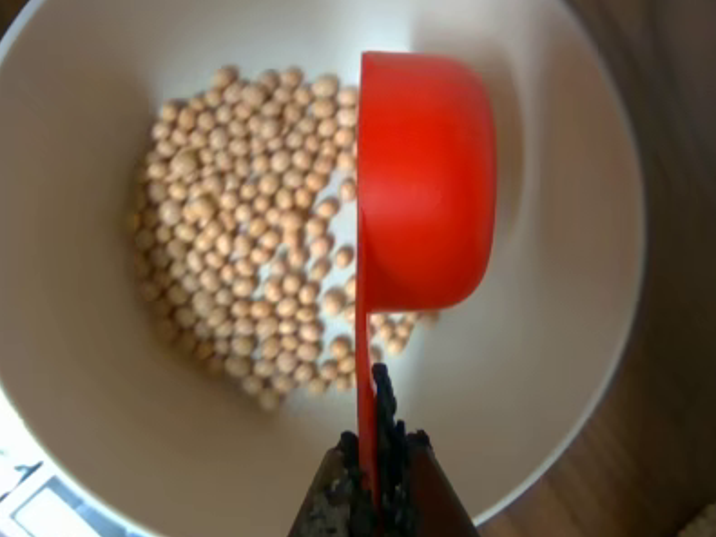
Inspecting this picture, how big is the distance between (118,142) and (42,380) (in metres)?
0.073

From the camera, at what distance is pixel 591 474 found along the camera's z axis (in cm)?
27.6

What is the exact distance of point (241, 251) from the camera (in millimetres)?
197

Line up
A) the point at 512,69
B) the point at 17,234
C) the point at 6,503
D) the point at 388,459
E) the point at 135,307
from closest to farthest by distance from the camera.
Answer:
the point at 388,459, the point at 17,234, the point at 512,69, the point at 135,307, the point at 6,503

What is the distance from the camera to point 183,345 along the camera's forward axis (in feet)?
0.641

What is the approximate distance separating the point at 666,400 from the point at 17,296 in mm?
278

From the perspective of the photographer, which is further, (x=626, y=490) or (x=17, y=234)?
(x=626, y=490)

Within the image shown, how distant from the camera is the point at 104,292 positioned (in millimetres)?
177

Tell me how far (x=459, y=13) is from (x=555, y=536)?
0.775 feet

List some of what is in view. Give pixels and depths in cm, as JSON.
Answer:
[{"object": "white bowl", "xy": [22, 371], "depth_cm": 13.7}]

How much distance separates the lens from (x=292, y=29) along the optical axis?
174 millimetres

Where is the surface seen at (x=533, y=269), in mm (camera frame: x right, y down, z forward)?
(57, 0, 190)

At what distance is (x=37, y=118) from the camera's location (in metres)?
0.139

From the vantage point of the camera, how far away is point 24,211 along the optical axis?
14.3 centimetres

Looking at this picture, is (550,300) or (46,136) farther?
(550,300)

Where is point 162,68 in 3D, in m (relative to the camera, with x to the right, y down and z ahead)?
(-0.056, -0.058, 0.170)

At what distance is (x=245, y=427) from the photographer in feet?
0.634

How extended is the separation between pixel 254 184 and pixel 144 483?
3.80 inches
